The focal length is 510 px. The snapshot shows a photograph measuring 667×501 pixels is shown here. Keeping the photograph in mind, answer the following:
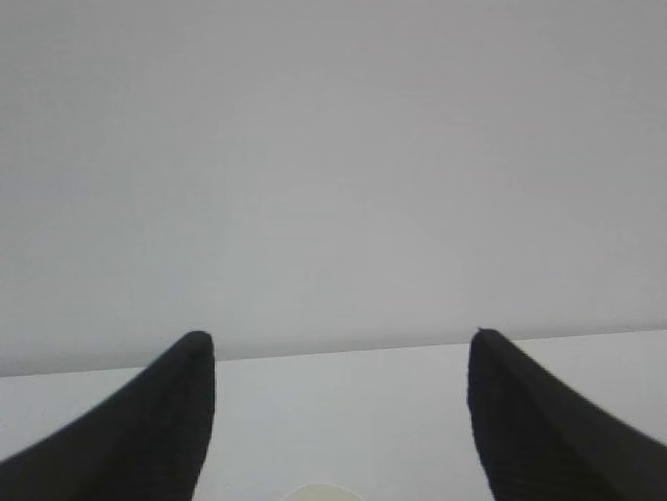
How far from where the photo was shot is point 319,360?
56.9cm

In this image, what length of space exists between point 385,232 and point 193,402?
17.46 inches

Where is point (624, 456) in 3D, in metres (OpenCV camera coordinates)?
(0.040, 0.030, 0.071)

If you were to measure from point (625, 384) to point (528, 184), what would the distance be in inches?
10.81

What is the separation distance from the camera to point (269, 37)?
41.0cm

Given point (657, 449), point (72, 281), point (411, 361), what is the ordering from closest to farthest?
point (657, 449) → point (72, 281) → point (411, 361)

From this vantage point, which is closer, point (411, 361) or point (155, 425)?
point (155, 425)

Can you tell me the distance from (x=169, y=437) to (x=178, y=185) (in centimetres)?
39.0

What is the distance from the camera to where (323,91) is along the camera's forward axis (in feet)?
1.451

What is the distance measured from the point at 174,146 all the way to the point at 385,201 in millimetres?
207

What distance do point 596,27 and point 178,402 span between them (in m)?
0.517

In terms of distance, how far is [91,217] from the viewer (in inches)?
17.71

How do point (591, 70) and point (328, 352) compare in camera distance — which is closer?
point (591, 70)

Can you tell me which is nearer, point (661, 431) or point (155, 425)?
point (155, 425)

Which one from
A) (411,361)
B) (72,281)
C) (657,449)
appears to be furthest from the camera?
(411,361)

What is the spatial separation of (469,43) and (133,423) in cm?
44.7

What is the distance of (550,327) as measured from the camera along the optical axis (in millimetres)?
676

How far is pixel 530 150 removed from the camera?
526 mm

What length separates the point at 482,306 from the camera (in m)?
0.626

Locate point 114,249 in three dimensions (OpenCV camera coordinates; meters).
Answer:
(-0.200, 0.015, 0.471)

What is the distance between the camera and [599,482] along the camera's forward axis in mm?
67

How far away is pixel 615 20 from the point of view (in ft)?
1.562

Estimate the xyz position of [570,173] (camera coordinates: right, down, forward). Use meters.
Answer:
(0.254, -0.064, 0.553)
